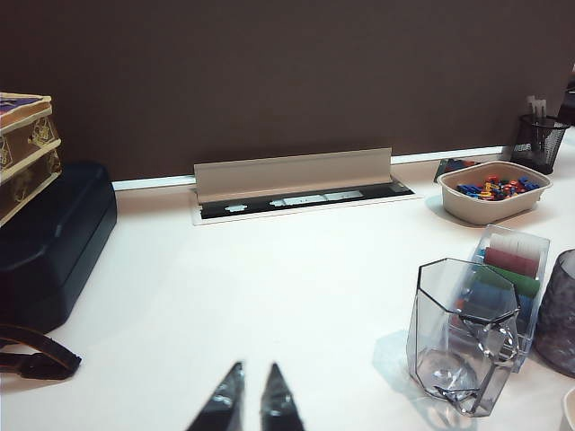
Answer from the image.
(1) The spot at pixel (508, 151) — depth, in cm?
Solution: Approximately 88.7 centimetres.
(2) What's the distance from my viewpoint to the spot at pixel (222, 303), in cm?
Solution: Approximately 46.1 centimetres.
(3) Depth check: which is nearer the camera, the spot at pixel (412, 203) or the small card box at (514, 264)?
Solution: The small card box at (514, 264).
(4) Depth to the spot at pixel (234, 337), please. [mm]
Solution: Approximately 418 millimetres.
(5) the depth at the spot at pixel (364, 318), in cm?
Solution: Approximately 44.4 centimetres.
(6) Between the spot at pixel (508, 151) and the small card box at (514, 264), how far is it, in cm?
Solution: Approximately 49.7 centimetres.
